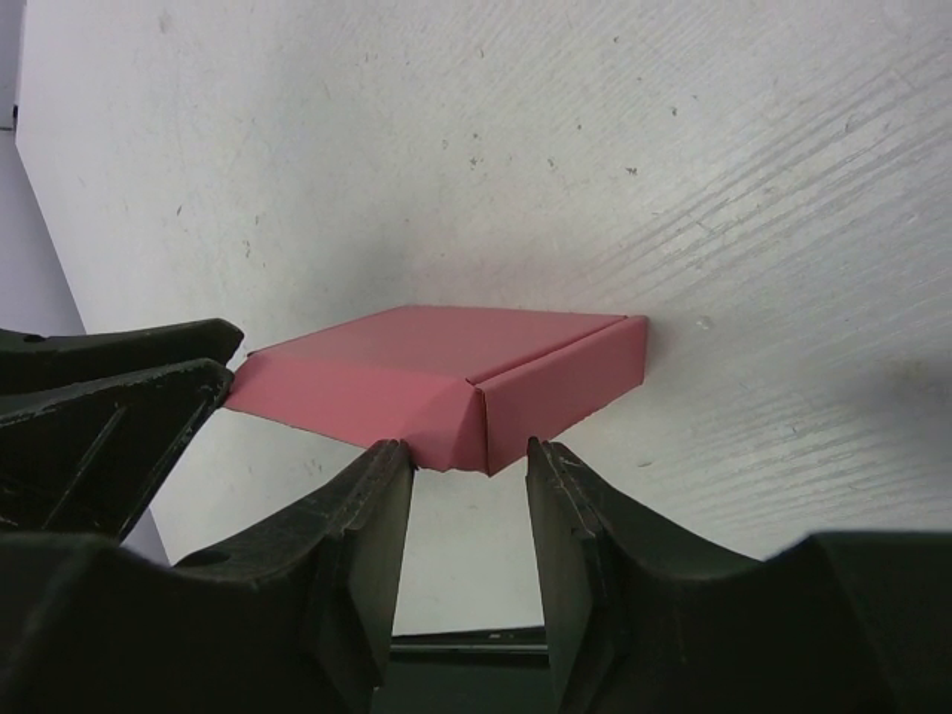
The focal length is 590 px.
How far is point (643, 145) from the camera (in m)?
0.18
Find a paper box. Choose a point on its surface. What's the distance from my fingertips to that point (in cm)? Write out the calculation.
Where the fingertips would meet: at (461, 428), depth: about 14.9 cm
Paper box: at (464, 383), depth: about 13.9 cm
Ahead = object depth - fingertip depth = 13.9 - 14.9 = -1.0 cm
Right of the fingertips: about 0.1 cm
Down from the fingertips: about -1.2 cm
Distance = sqrt(ahead^2 + right^2 + down^2) = sqrt((-1.0)^2 + 0.1^2 + (-1.2)^2) = 1.6 cm
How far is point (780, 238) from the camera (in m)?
0.16
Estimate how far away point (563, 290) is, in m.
0.22
